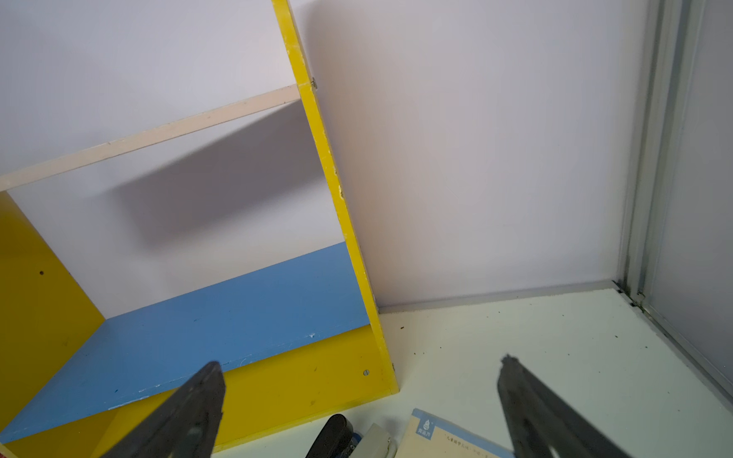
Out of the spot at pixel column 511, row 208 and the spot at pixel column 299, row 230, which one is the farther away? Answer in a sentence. It's the spot at pixel column 299, row 230.
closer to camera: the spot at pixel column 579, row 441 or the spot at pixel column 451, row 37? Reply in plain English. The spot at pixel column 579, row 441, by the look of it.
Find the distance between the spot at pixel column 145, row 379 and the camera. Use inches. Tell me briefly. Roughly 13.8 in.
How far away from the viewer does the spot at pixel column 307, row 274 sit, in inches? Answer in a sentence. It's roughly 17.5 in from the lens.
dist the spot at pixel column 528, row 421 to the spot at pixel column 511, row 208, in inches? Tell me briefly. 17.6 in or so.
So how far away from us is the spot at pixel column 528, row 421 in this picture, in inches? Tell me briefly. About 3.3 in.
